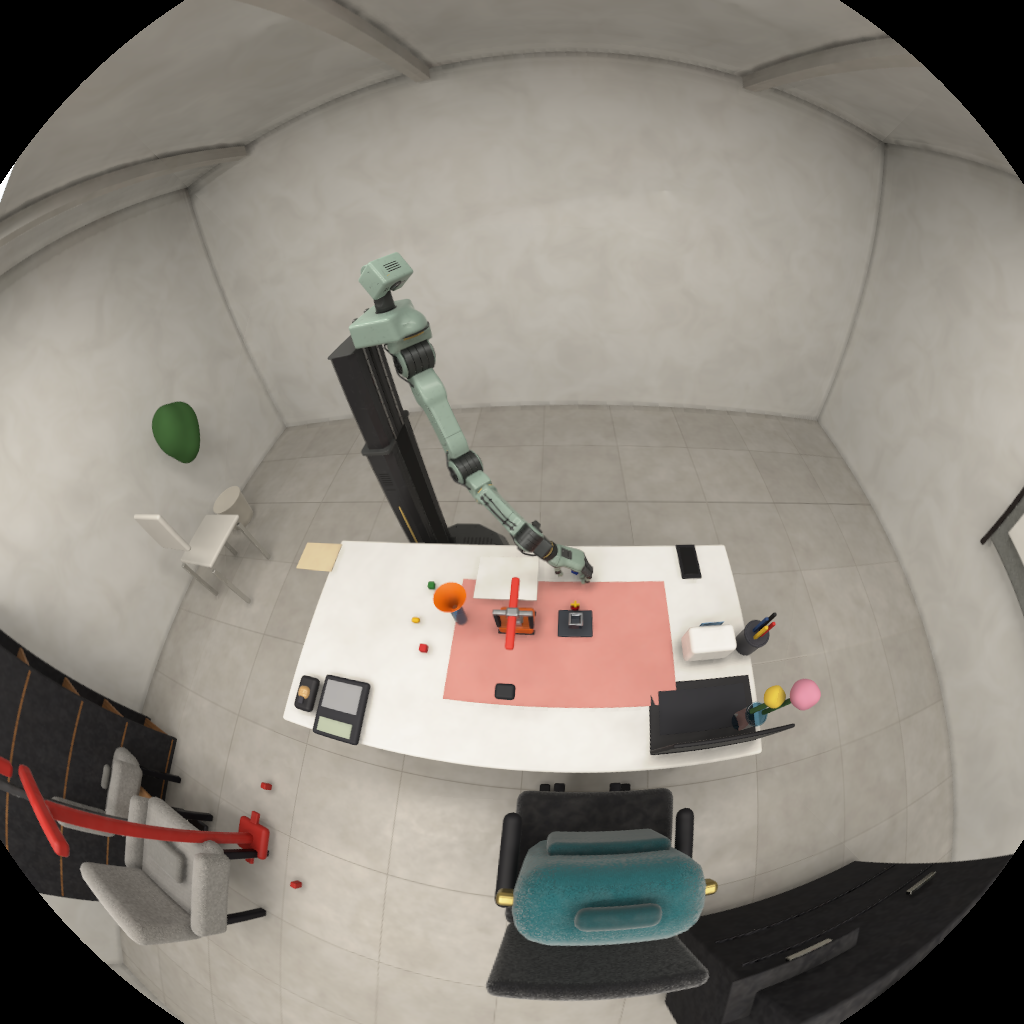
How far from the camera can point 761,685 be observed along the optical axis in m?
1.510

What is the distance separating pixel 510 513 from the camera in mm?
1099

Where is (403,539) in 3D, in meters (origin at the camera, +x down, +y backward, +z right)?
(0.188, -2.427, -0.742)

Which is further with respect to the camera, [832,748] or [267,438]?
[267,438]

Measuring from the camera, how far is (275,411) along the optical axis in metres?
3.469

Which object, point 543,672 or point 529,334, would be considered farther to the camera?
point 529,334

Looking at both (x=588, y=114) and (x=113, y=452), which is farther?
(x=113, y=452)

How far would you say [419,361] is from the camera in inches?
40.90

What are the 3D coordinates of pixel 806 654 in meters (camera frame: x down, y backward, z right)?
(0.838, -1.549, 1.733)

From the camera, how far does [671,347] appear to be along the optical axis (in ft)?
8.788

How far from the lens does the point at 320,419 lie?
141.36 inches

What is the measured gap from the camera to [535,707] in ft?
3.224

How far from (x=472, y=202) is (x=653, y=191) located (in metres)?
1.284

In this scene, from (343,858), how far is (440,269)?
384.2 cm

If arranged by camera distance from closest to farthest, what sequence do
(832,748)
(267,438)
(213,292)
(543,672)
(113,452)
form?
(543,672) < (832,748) < (113,452) < (213,292) < (267,438)

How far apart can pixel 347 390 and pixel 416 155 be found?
218.6cm

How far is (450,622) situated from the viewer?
3.919 ft

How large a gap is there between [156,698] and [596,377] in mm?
4614

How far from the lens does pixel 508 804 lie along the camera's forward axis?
1330 mm

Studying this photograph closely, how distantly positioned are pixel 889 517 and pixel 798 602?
56.63 inches

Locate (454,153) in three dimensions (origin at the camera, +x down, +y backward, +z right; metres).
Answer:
(-2.463, -1.633, -0.395)

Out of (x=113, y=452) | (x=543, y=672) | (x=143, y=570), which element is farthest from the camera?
(x=143, y=570)

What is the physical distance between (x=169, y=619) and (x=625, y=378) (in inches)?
177.88
